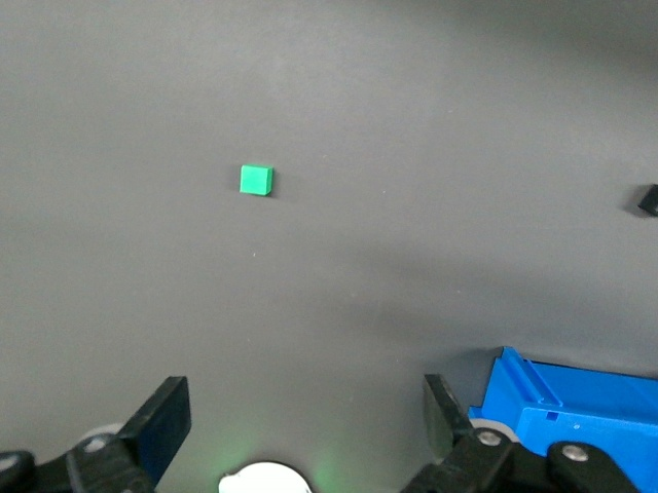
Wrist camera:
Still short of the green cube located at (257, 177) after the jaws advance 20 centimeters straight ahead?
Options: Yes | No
Yes

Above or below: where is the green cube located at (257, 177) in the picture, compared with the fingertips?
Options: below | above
above

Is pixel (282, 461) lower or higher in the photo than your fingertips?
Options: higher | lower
lower

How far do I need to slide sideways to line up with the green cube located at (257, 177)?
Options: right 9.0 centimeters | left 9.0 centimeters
left 9.0 centimeters

